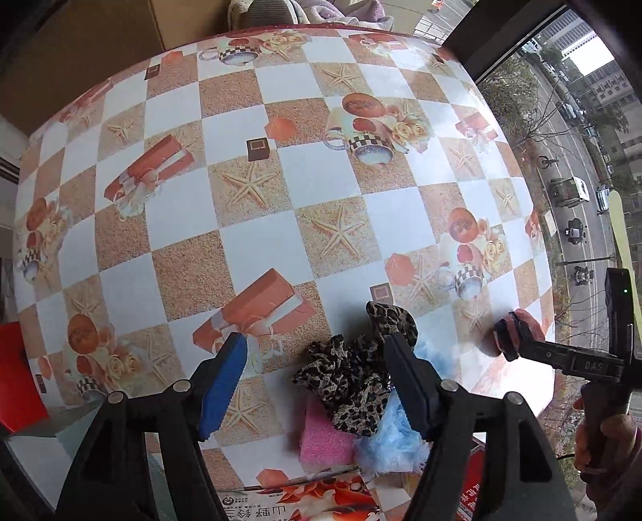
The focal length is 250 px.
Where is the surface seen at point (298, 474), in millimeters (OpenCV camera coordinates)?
(-16, 202, 187)

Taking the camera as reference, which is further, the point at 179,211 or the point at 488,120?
the point at 488,120

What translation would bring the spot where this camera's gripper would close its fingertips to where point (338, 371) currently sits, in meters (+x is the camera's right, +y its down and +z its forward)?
(0.017, 0.037, 0.040)

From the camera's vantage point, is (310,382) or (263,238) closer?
(310,382)

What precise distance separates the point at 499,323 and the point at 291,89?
0.353 m

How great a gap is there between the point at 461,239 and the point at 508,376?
0.210 m

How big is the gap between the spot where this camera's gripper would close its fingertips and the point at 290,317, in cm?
7.0

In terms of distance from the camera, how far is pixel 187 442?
0.163 ft

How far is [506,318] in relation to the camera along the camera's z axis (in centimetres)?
22.2

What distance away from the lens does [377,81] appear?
0.759 ft

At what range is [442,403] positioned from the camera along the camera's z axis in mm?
67

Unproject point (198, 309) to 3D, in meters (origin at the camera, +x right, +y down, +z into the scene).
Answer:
(-0.095, 0.029, 0.185)

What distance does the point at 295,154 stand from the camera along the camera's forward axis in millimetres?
207

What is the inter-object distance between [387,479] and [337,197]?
0.315 meters

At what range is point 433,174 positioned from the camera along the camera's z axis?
0.235 meters

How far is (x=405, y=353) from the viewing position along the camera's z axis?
9.4cm

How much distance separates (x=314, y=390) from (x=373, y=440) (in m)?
0.072

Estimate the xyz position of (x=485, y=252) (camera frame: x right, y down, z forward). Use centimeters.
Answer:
(20.2, -2.5, 24.2)

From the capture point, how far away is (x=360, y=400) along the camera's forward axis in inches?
6.45

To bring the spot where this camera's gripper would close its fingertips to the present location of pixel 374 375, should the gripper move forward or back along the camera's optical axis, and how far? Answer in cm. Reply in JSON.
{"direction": "forward", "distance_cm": 3.8}

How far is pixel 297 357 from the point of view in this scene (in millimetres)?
196

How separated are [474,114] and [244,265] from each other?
39.2 cm

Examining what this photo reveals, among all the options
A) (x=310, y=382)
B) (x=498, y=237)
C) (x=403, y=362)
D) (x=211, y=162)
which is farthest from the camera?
(x=498, y=237)

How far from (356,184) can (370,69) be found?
7.25 inches

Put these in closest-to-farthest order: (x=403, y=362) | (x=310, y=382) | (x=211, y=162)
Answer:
(x=403, y=362) < (x=310, y=382) < (x=211, y=162)

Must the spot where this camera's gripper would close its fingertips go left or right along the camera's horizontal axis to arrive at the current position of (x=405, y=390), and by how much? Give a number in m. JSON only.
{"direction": "right", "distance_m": 0.035}

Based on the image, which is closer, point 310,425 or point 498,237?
point 310,425
